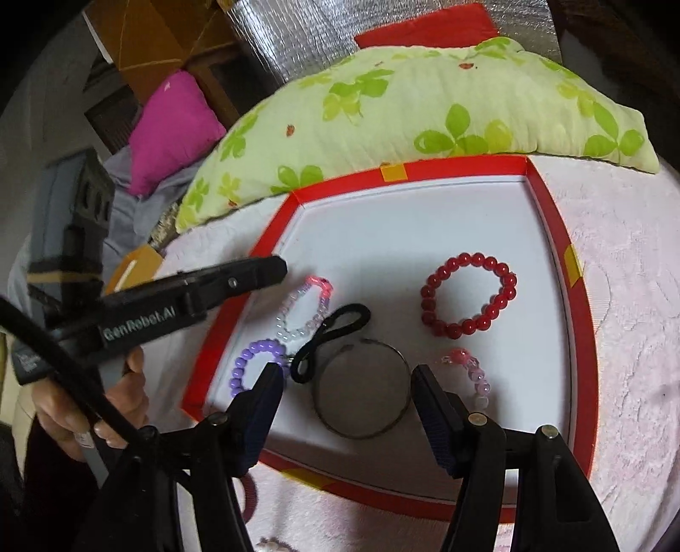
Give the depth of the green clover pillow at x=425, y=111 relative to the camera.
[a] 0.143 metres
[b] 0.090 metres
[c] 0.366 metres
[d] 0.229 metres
[d]
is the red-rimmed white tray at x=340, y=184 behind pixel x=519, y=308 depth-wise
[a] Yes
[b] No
[a]
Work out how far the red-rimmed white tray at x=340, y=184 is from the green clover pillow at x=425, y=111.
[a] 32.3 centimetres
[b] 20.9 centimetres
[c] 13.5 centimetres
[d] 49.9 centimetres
[c]
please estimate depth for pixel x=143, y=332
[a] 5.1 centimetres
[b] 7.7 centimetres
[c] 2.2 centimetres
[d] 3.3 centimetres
[b]
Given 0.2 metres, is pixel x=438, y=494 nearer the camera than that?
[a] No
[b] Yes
[b]
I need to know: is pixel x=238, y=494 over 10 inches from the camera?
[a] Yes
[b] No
[b]
